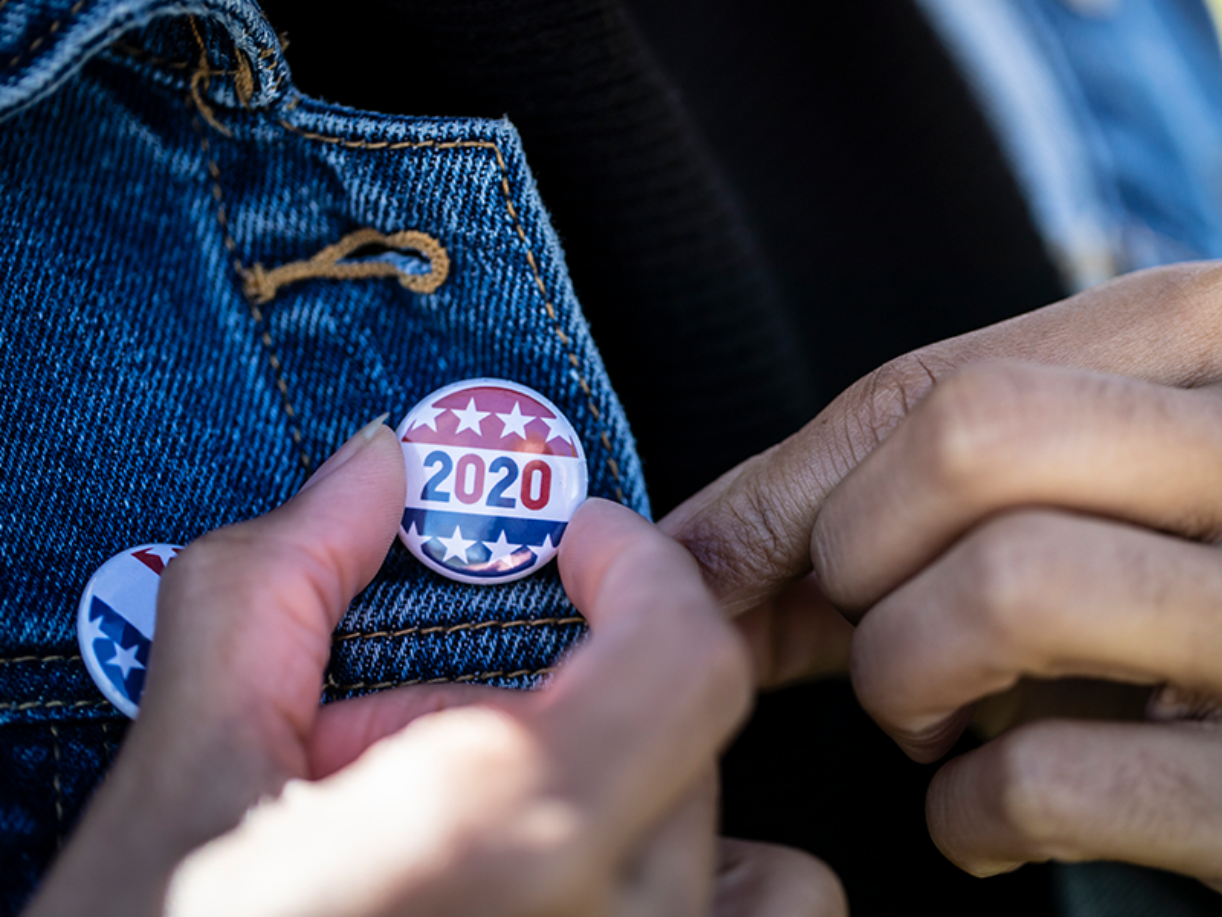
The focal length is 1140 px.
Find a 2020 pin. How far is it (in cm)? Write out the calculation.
Pixel: (489, 480)
Endpoints: (478, 583), (498, 379)
Apparent span = sqrt((498 - 478)^2 + (583 - 379)^2) = 205 px
Physical span: about 3.1 cm
Distance = focal length * physical span / apparent span = 1140 * 3.1 / 205 = 17.2 cm
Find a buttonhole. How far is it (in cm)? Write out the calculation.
Pixel: (361, 263)
Endpoints: (243, 278), (448, 254)
Apparent span = sqrt((448 - 243)^2 + (278 - 254)^2) = 206 px
Physical span: about 3.1 cm
Distance = focal length * physical span / apparent span = 1140 * 3.1 / 206 = 17.2 cm
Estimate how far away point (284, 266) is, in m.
0.173
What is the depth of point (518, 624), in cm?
17.1
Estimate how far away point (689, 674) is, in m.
0.123
